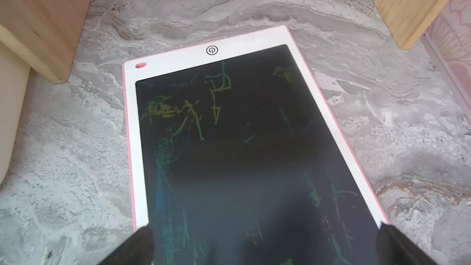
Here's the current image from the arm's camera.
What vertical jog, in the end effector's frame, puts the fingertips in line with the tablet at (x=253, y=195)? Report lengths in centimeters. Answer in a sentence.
The up/down move of the end effector in its own frame that lines it up with the tablet at (x=253, y=195) is 5.8 cm down.

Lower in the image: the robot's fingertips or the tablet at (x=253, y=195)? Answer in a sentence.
The robot's fingertips are lower in the image.

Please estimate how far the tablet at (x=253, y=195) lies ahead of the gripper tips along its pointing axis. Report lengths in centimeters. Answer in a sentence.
The remaining forward travel before the fingers are even with the tablet at (x=253, y=195) is 7.8 cm.

